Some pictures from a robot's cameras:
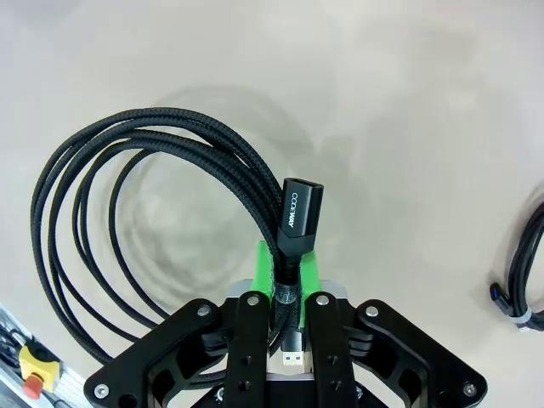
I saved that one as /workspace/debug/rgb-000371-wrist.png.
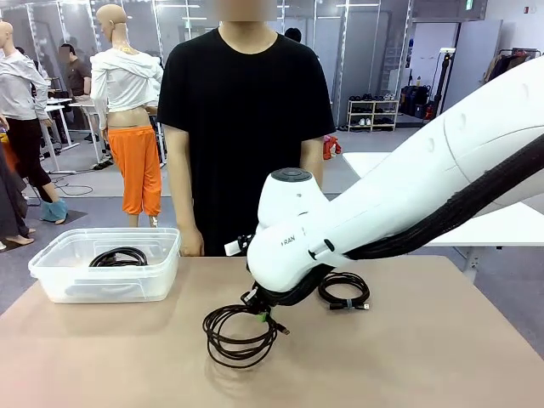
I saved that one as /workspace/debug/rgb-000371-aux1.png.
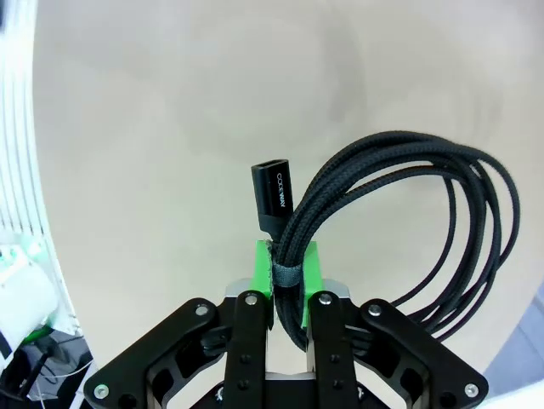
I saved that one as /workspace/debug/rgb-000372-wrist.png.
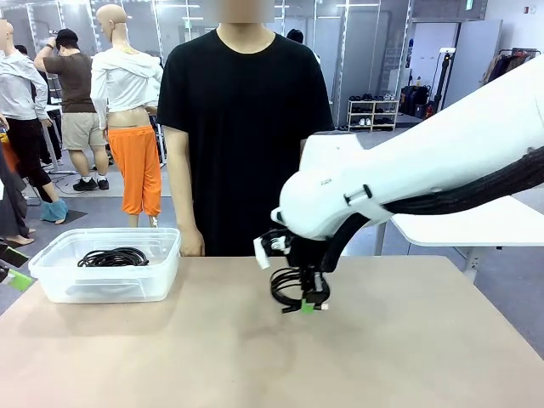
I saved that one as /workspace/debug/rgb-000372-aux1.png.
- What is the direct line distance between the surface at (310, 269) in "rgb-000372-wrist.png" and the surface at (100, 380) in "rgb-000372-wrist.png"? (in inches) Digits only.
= 3.6
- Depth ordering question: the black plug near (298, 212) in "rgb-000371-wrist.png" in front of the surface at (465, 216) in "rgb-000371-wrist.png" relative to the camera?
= yep
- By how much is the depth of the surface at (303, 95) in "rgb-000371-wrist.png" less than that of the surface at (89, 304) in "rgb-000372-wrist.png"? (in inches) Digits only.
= 5.2
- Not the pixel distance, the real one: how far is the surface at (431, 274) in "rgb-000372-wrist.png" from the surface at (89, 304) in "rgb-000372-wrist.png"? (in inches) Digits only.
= 14.5
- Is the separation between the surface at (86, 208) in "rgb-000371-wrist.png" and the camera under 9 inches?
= yep
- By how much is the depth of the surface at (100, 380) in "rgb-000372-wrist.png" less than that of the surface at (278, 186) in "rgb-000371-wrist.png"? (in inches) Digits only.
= 2.9
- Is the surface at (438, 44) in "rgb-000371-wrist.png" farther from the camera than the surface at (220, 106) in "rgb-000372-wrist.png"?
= nope
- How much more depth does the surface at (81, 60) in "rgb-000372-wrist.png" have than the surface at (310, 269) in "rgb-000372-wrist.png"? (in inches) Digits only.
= 2.7
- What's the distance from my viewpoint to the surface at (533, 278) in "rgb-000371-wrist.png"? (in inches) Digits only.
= 8.1
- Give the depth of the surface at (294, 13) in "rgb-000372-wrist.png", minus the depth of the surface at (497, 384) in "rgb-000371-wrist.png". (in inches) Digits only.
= -2.4
